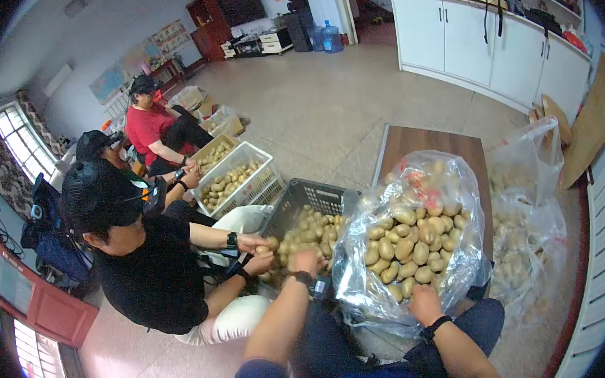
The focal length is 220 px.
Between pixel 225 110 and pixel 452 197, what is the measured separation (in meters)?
1.909

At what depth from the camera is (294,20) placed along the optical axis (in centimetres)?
278.5

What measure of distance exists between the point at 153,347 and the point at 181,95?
2.429 meters

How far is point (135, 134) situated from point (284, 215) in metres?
1.187

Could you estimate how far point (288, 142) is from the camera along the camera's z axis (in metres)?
1.579

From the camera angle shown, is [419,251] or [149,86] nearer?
[419,251]

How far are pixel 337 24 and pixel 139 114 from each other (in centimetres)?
282.5

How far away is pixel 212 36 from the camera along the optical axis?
381.6 cm

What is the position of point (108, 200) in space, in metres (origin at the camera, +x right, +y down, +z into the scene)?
(-0.417, 0.026, 0.335)

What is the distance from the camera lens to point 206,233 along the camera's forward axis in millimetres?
734

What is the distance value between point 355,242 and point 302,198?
1.568 feet

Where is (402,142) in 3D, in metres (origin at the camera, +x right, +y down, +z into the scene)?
(0.480, -0.221, 0.970)

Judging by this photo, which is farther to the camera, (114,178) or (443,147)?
(443,147)

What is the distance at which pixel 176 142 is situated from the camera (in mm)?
1408

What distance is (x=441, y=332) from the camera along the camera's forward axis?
356 millimetres

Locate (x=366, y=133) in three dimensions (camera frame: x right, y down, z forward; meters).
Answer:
(0.436, -0.378, 1.436)

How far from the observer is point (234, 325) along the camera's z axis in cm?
52.0

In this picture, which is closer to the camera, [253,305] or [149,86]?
[253,305]

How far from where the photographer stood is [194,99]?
198.7cm

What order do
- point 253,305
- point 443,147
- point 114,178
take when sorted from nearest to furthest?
point 114,178
point 253,305
point 443,147

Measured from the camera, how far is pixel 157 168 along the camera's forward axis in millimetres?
1367

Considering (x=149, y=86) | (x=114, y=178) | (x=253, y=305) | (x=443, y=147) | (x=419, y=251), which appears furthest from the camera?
(x=149, y=86)

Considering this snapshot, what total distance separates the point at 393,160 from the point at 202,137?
1419 millimetres
